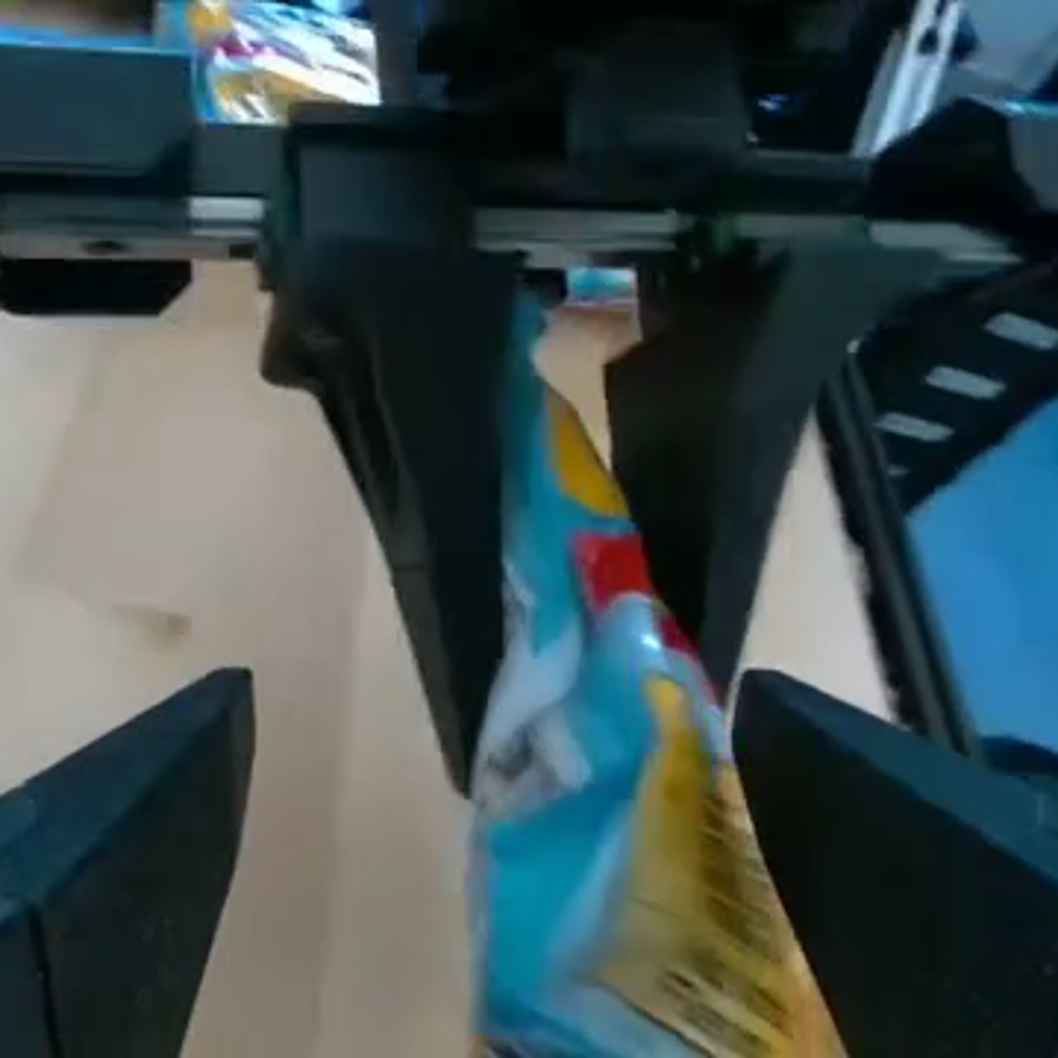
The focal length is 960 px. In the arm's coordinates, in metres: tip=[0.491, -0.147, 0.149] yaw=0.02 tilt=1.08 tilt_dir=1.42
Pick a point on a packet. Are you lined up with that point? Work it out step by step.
Packet: at (612, 794)
Spot straight below the gripper: (255, 1011)
Offset right in the picture ≈ 0.013 m
Offset up in the picture ≈ -0.009 m (as if seen from straight overhead; perspective puts the point's pixel above the landing spot)
Picture right, in the arm's axes = (cos(yaw), sin(yaw)) = (cos(0.02), sin(0.02)) = (1.000, 0.020)
Picture up, in the arm's axes = (-sin(yaw), cos(yaw)) = (-0.020, 1.000)
Move = offset right × picture right + offset up × picture up = 0.013 × (1.000, 0.020) + (-0.009) × (-0.020, 1.000) = (0.013, -0.009) m
Target = tip + move = (0.491, -0.147) + (0.013, -0.009) = (0.504, -0.156) m
Distance to move = √(0.013² + (-0.009)²) = 0.016 m
Lined up (within 0.02 m)? 0.016 < 0.02, so yes
